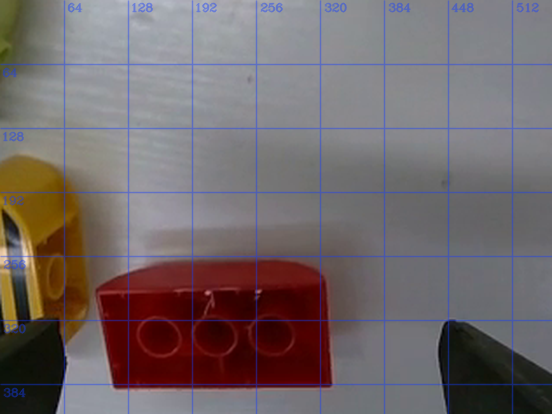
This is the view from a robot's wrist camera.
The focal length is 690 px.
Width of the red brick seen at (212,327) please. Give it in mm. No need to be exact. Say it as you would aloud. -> Thirty-five millimetres
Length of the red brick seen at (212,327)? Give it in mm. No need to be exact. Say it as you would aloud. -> Sixty-three millimetres
